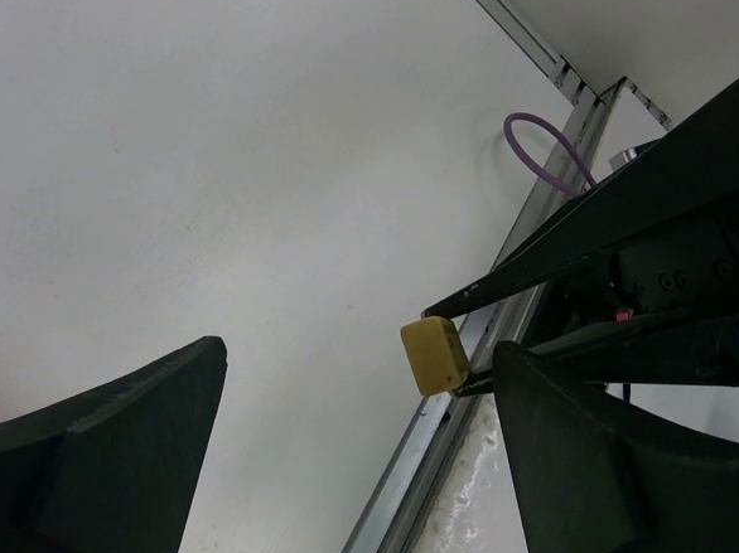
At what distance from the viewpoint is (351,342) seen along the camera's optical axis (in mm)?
375

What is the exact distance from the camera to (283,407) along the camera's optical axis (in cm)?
34.1

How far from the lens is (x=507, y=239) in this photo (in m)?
0.469

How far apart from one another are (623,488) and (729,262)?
0.097m

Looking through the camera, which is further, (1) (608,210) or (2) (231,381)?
(2) (231,381)

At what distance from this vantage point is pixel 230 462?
317 mm

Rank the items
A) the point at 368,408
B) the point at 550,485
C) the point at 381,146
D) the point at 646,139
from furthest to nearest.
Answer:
the point at 646,139 > the point at 381,146 > the point at 368,408 > the point at 550,485

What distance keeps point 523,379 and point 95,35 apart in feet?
1.211

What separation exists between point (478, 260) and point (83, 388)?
32.4 centimetres

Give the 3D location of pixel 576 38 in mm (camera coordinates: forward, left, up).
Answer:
(639, -269, 308)

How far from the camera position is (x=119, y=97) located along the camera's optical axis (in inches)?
13.32

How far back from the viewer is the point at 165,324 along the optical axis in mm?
319

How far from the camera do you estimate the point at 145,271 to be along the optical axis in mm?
321

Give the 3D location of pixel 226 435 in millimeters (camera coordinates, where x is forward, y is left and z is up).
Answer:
(320, 94, -104)

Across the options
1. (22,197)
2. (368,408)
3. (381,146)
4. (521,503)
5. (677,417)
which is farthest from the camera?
(677,417)

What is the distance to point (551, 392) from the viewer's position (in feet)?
0.323

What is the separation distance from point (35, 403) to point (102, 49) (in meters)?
0.236

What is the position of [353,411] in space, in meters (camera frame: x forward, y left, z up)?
(0.363, 0.012, -0.100)

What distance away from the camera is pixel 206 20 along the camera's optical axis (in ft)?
1.248

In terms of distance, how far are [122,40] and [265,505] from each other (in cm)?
33.4

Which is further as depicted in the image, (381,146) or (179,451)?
(381,146)

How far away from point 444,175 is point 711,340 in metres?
0.356

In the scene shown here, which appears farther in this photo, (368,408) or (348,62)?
(348,62)
